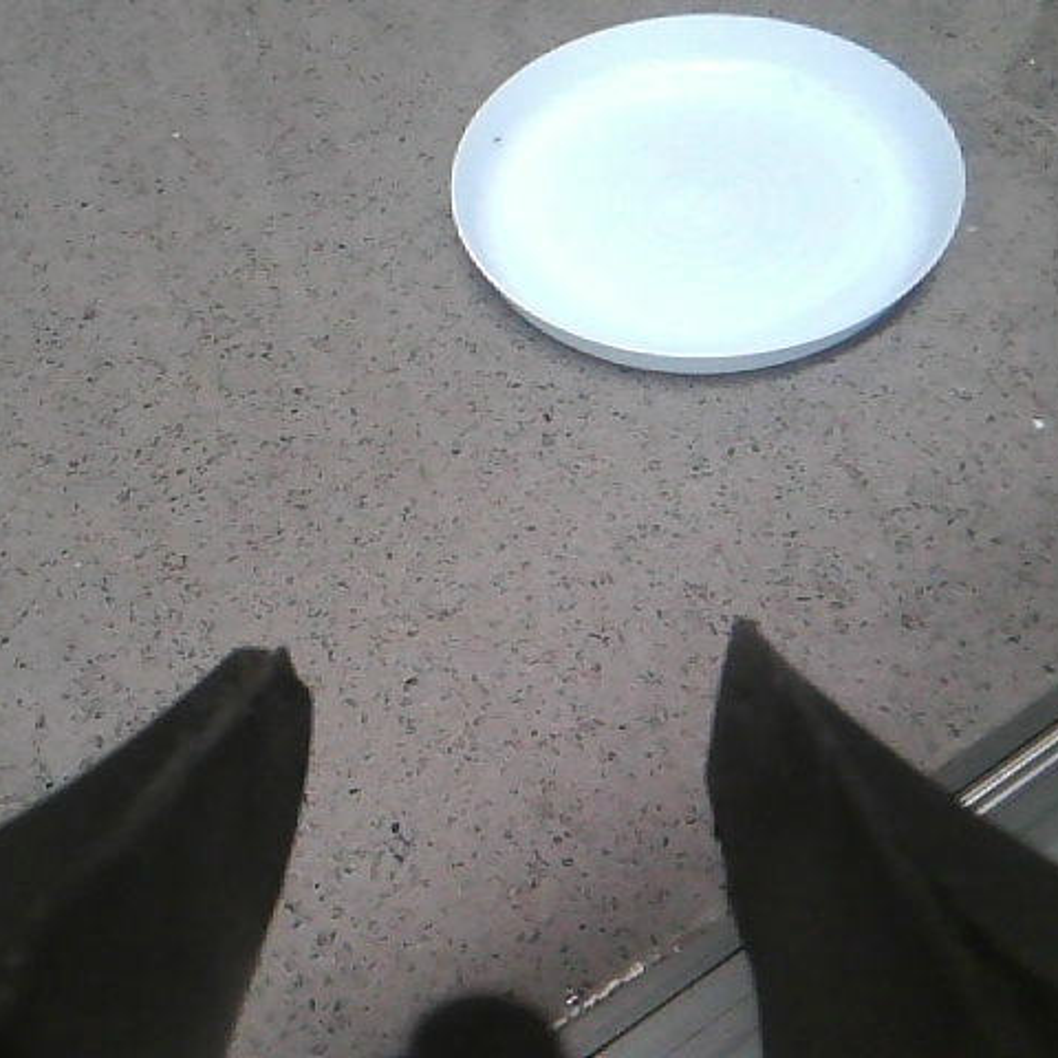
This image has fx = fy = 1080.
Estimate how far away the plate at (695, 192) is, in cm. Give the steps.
Actual size ~ 18.1 cm
Edges: (452, 195), (962, 195)
Apparent size = 962 - 452 = 510 px
Distance from the camera = focal length * actual size / apparent size = 1080 * 18.1 / 510 = 38.3 cm
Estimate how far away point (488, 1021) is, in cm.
26.2
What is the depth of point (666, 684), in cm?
30.5
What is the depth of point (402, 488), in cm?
35.2
